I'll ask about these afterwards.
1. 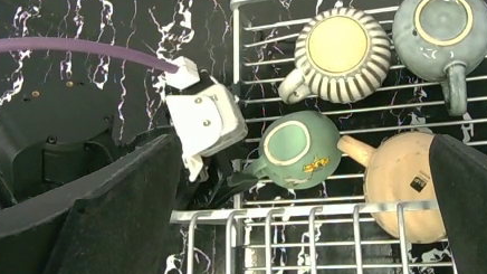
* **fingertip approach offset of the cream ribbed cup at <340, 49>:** 9.0 inches
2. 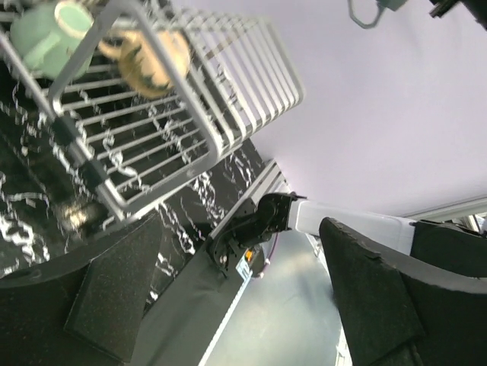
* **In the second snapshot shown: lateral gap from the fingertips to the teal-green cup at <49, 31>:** Left by 8.6 inches
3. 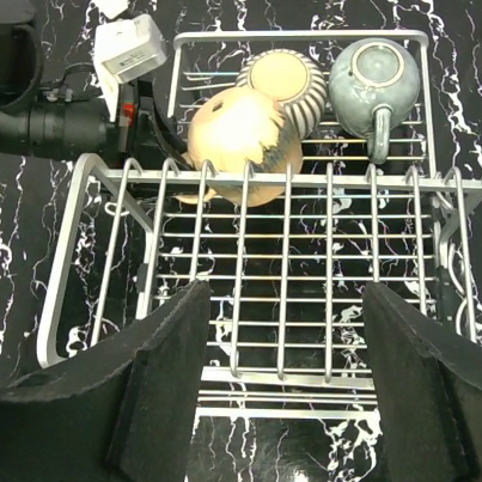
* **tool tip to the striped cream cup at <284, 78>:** 14.9 inches
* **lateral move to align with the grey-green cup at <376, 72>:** Right by 3.5 inches
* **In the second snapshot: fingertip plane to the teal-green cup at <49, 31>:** 10.3 inches
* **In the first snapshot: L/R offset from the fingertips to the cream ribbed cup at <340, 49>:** Right by 1.3 inches
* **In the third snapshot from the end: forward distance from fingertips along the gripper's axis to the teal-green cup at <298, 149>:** 5.9 inches
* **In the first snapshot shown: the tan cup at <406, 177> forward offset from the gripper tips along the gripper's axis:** 4.0 inches
